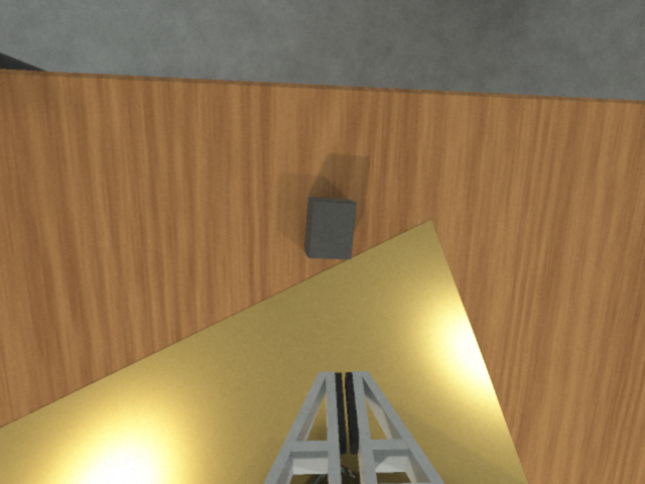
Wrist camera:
<question>How far is the block near 330,228 to pixel 572,15? Roughly is fine. Tell me briefly.</question>
<answer>Around 1.29 metres, point to point.</answer>
<question>What's the length of the vector from pixel 337,227 to pixel 238,298? Roughly is fine. Tell me briefly.</question>
<answer>Best guess: 0.06 metres.</answer>
<question>Out of the block near 330,228 and pixel 572,15, which is closer in? Tell me briefly.</question>
<answer>The block near 330,228 is closer.</answer>
<question>What is the distance between pixel 411,254 and pixel 191,159, measured point to point? Roughly is fine. Tell me briefly.</question>
<answer>0.11 metres or so.</answer>
<question>What's the camera's distance to pixel 298,336? Roughly is fine. Tell me briefly.</question>
<answer>It's about 0.19 metres away.</answer>
<question>Distance of pixel 599,437 from camera < 0.6 metres? Reply YES or NO.</question>
<answer>YES</answer>
<question>Which sits in front relative to the camera, pixel 411,254 or pixel 191,159? Tell me briefly.</question>
<answer>Going with pixel 191,159.</answer>
